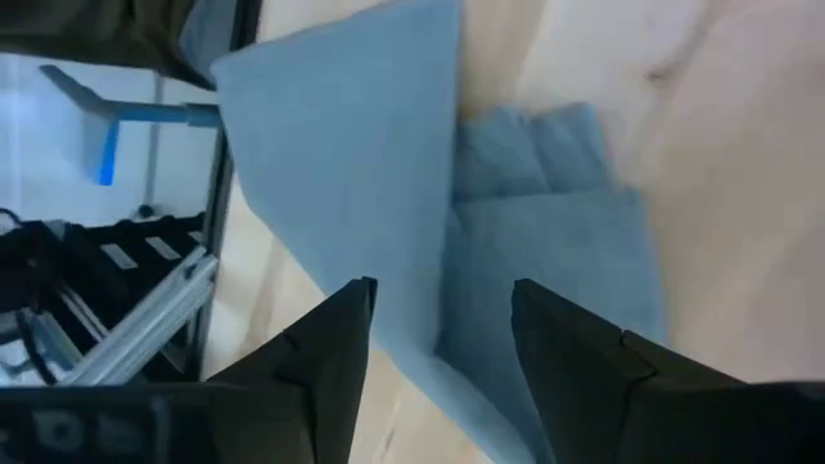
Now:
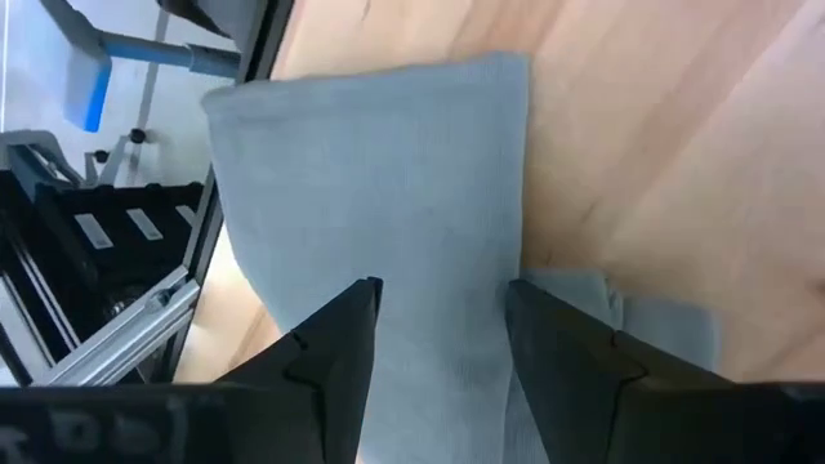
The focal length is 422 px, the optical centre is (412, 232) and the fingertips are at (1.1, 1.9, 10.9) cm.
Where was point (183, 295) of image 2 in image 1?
[203, 268]
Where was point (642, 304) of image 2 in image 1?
[547, 122]
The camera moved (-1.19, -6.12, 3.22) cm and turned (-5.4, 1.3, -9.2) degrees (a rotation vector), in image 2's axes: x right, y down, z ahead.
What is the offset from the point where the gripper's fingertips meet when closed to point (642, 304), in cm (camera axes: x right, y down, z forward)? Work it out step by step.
Match in image 1: (547, 122)
Lens distortion: small
Corrected for the turn = (547, 122) rotated by (5.4, -1.3, 9.2) degrees = (559, 103)
Shift in y = 103 - 304 = -201 px
Pixels from centre = 103 - 232 = -129 px
Depth = (focal length × move down - pixels from centre × move ahead) / shift = (422 × (-6.12) - (-129) × 3.22) / (-201) = (-2582.64 - (-415.38)) / (-201) = -2167.26 / (-201) = 10.8 cm
Right of the camera = (x - centre x) × depth / focal length = (642 - 412) × 10.8 / 422 = 5.9 cm
Down from the camera = (y - centre y) × depth / focal length = (304 - 232) × 10.8 / 422 = 1.8 cm
From the fingertips = (right, down, depth) - fingertips = (5.9, 1.8, 10.8) - (1.1, 1.9, 10.9) = (4.8, -0.1, -0.1) cm
Is that point where the fingertips would close? maybe
